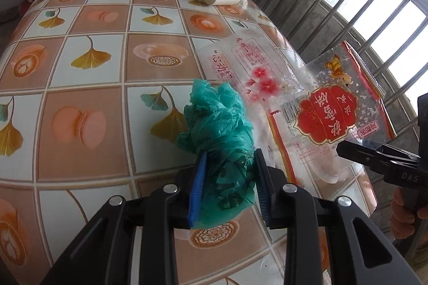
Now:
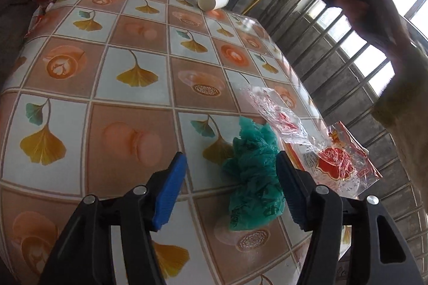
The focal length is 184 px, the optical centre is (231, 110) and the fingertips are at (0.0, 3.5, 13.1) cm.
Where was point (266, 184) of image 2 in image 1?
[224, 162]
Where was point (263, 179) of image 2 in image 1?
[220, 154]
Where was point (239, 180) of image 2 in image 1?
[195, 159]
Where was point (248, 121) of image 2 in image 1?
[200, 82]
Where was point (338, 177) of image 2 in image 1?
[324, 140]
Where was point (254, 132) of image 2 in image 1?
[205, 94]
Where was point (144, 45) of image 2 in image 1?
[102, 28]
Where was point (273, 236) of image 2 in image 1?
[244, 229]
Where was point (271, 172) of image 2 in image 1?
[231, 144]
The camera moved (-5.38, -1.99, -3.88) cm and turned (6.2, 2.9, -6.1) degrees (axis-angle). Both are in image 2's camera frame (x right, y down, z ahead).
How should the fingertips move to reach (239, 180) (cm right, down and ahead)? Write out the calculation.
In image 1: (195, 159)
Lens distortion: small
Without the rotation = (195, 159) rotated by (-6.2, -2.9, 6.1) degrees = (177, 177)
Shift in x = 177 − 239 = -62 px
Pixels from centre = 177 − 231 = -54 px
Depth = (focal length × move right − pixels from centre × move ahead) ÷ shift = (184 × (-5.38) − (-54) × (-3.88)) ÷ (-62) = (-989.92 − 209.52) ÷ (-62) = -1199.44 ÷ (-62) = 19.3 cm
Right of the camera ≈ 0.9 cm
Down from the camera ≈ 7.8 cm
Offset = (right, down, depth) − fingertips = (0.9, 7.8, 19.3) − (0.0, 3.5, 13.1) = (0.9, 4.3, 6.2) cm
Between the fingers? no
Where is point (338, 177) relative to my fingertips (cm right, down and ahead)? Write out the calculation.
In image 1: (324, 140)
Lens distortion: too large to triangulate
Depth ≈ 20.9 cm
Right of the camera ≈ 14.7 cm
Down from the camera ≈ 9.3 cm
Offset = (right, down, depth) − fingertips = (14.7, 9.3, 20.9) − (0.0, 3.5, 13.1) = (14.7, 5.8, 7.8) cm
Between the fingers? no
